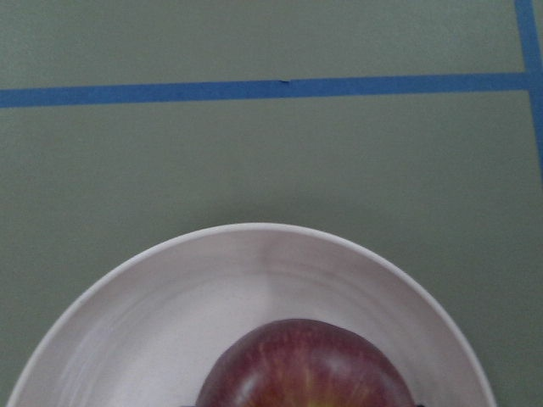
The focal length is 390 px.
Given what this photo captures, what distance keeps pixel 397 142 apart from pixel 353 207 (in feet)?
0.13

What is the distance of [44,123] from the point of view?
199 mm

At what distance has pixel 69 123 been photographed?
0.20 metres

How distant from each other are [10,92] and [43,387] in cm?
14.4

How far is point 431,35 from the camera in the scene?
0.21m

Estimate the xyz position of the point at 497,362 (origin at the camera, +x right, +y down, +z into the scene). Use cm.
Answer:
(10.6, 7.4, 18.5)

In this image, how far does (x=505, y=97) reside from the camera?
205 millimetres

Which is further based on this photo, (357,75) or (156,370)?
(357,75)

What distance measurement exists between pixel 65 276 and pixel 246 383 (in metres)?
0.11

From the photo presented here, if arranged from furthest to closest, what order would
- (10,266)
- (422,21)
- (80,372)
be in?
(422,21) > (10,266) > (80,372)

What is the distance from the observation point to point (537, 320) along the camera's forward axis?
18.8 cm

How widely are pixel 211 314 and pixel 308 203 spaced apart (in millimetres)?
70

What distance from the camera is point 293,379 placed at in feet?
0.44

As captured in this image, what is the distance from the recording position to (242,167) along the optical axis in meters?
0.20

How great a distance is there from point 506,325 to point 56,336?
20.0cm

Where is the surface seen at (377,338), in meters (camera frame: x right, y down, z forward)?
(0.047, 0.060, 0.177)

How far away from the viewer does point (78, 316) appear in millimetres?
160

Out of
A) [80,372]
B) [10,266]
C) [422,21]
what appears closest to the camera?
[80,372]

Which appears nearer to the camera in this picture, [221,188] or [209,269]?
[209,269]

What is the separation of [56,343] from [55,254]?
0.05 m

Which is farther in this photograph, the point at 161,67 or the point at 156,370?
the point at 161,67

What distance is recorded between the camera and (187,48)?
0.21 m

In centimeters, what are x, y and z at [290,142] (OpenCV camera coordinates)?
(1.0, -3.2, 19.9)
